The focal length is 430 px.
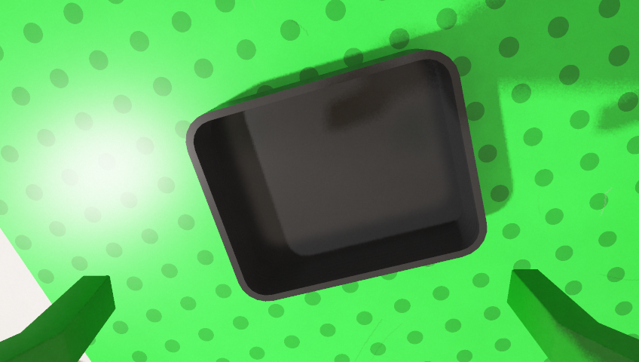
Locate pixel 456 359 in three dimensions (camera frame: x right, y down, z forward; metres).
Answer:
(0.073, 0.096, 0.232)

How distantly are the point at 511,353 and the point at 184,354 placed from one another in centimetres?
17.6

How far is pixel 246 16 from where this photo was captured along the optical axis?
182 mm

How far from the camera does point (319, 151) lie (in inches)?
7.71

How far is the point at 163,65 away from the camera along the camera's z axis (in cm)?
18.9

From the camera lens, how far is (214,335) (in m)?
0.232

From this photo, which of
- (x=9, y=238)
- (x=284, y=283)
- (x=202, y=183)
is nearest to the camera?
(x=202, y=183)

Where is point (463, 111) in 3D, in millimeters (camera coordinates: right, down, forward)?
(54, -26, 163)

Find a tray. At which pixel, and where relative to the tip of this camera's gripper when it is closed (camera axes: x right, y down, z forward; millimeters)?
(342, 176), offset (12, -31, 85)

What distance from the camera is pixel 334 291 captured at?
22.1 cm

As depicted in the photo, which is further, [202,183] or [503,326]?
[503,326]

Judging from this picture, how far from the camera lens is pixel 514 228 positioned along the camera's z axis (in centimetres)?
20.7

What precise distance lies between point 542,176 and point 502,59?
5.8 centimetres

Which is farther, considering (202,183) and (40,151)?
(40,151)

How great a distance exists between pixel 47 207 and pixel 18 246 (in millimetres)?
29

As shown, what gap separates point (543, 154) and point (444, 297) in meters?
0.084

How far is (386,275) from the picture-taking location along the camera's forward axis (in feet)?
0.713

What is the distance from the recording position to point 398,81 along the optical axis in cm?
18.5
